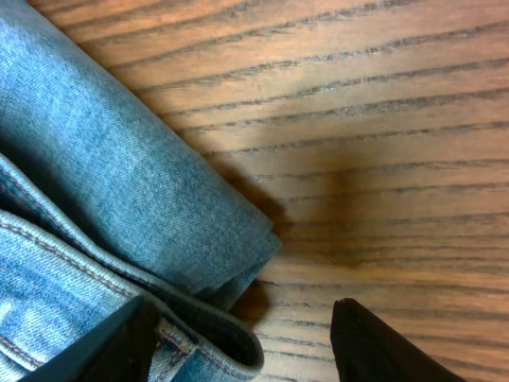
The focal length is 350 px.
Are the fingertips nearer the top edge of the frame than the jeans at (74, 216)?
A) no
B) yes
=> A
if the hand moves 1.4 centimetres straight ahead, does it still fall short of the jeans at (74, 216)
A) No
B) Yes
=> B
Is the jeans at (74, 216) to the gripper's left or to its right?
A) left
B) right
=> A
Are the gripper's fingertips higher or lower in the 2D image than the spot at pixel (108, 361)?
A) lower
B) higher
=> B
